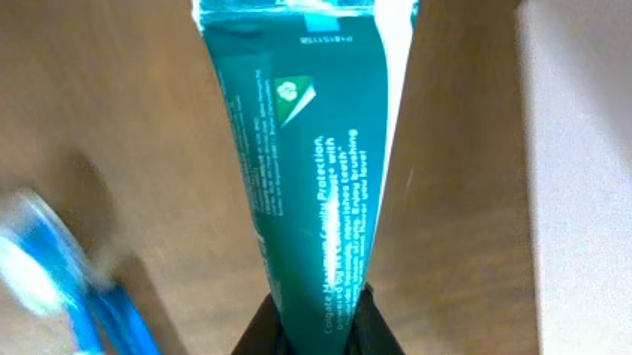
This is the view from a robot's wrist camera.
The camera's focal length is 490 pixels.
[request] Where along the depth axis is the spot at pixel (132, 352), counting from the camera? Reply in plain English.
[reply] Approximately 7.1 inches.
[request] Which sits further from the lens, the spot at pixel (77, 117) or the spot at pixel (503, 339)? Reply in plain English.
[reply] It would be the spot at pixel (503, 339).
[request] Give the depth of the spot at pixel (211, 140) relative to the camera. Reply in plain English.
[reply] Roughly 6.5 inches from the viewpoint.
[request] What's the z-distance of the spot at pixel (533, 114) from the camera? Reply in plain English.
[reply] It's roughly 6.6 inches from the lens.
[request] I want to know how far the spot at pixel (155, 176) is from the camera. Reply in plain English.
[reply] It's roughly 6.6 inches from the lens.
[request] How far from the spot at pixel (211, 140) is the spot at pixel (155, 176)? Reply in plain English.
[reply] It's about 0.9 inches.
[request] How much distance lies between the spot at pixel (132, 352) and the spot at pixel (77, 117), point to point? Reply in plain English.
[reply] My estimate is 3.4 inches.
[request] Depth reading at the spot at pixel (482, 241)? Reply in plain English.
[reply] It's about 7.1 inches away.
